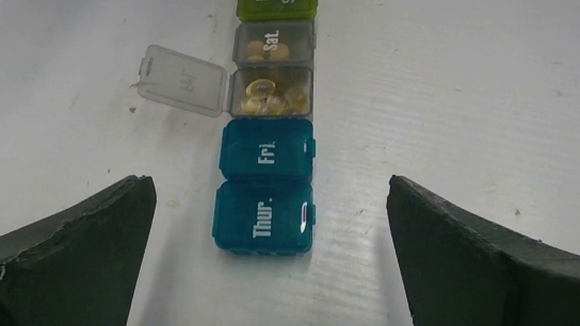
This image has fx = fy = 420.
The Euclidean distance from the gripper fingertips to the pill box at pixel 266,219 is 2 centimetres.
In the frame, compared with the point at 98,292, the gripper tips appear higher.
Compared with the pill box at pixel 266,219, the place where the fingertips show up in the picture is higher.
